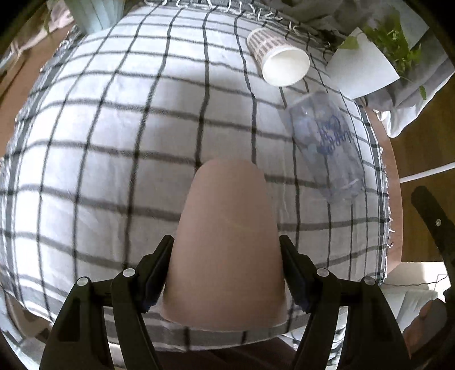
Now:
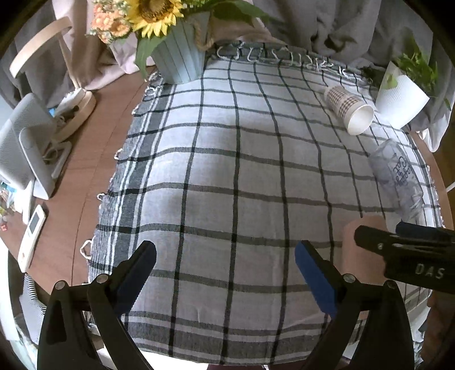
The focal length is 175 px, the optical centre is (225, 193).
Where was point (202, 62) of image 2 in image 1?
[118, 10]
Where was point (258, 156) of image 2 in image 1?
[122, 102]
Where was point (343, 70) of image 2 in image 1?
[294, 27]
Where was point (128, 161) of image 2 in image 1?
[20, 122]
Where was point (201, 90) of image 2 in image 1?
[105, 37]
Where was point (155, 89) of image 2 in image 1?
[68, 42]
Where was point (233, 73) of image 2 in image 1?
[149, 18]
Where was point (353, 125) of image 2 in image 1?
[273, 73]
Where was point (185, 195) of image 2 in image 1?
[47, 152]
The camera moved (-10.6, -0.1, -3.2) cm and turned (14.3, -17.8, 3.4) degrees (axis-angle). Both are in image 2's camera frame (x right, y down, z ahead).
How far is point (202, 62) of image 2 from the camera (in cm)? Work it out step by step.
Match in image 1: (118, 10)
Lens distortion: too large to triangulate
Depth ≈ 29.5 cm
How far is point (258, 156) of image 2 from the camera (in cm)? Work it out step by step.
Match in image 1: (122, 102)
Lens distortion: too large to triangulate
Depth ≈ 22.5 cm
